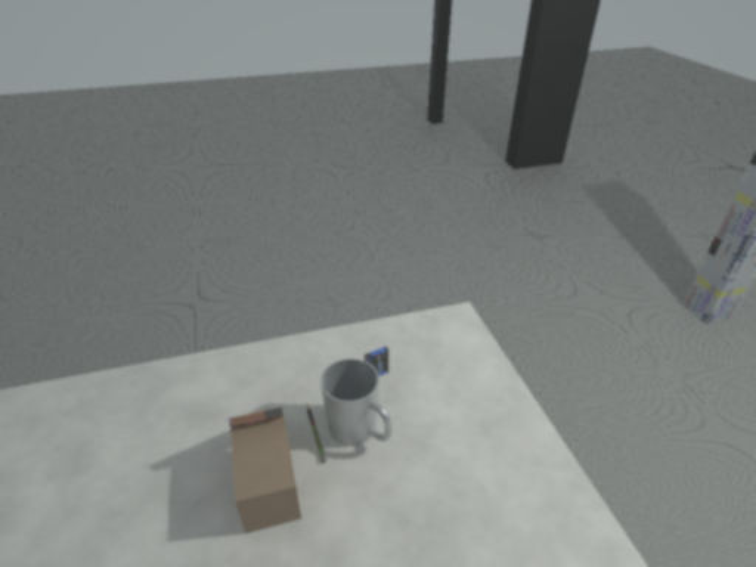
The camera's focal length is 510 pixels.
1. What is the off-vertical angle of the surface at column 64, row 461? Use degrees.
90
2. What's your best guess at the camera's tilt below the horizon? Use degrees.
37
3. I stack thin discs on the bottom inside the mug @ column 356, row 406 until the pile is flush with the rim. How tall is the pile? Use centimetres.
9.4
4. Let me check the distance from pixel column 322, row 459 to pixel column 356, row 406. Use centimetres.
9.7
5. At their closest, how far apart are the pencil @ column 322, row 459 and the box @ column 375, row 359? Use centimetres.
9.9
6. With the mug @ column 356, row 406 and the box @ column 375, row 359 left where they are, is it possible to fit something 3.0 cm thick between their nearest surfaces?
yes
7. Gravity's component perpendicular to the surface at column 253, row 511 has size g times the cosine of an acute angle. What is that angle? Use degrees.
90
